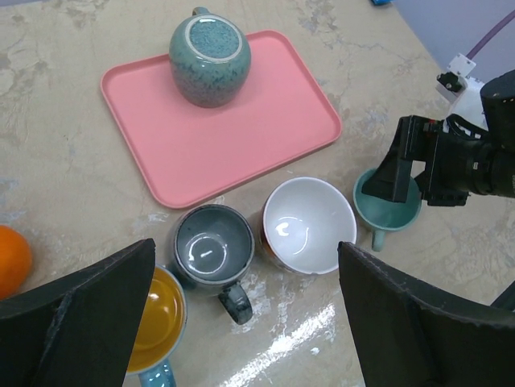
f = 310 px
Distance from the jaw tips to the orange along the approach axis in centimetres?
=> 7.7 centimeters.
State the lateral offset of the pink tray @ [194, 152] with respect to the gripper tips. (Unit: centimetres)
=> Left: 8.2 centimeters.
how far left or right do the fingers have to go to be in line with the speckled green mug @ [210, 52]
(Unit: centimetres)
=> Left: 5.4 centimeters.
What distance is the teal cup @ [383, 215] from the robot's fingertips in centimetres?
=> 33.2 centimeters.
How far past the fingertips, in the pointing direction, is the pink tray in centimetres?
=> 24.5 centimeters.
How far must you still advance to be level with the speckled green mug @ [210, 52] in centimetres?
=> 30.5 centimeters.
